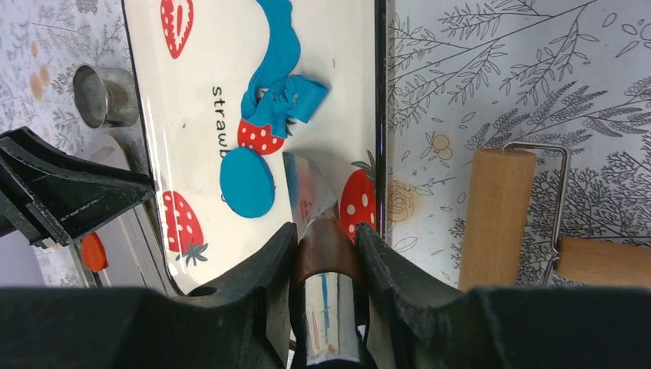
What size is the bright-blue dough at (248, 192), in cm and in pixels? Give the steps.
Physical span ≈ 6.3 cm
Endpoints: (238, 148), (255, 217)
Span in pixels = √((255 - 238)² + (217 - 148)²) = 71 px
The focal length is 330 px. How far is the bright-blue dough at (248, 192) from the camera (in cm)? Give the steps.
Distance from the camera = focal length × physical span / span in pixels = 330 × 6.3 / 71 = 29.3 cm
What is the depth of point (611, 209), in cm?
17.2
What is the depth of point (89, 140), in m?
0.44
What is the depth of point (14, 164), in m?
0.27
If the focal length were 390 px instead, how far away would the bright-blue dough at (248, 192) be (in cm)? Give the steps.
Distance from the camera = focal length × physical span / span in pixels = 390 × 6.3 / 71 = 34.6 cm
